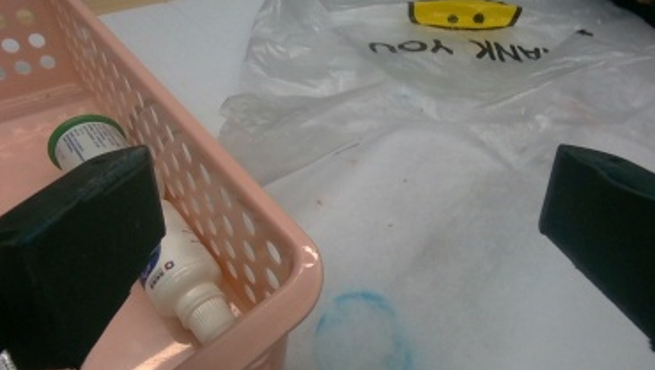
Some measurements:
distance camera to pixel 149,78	164 mm
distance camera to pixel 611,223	68 mm
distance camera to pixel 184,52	338 mm
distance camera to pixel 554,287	204 mm
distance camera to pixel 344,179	247 mm
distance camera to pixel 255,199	124 mm
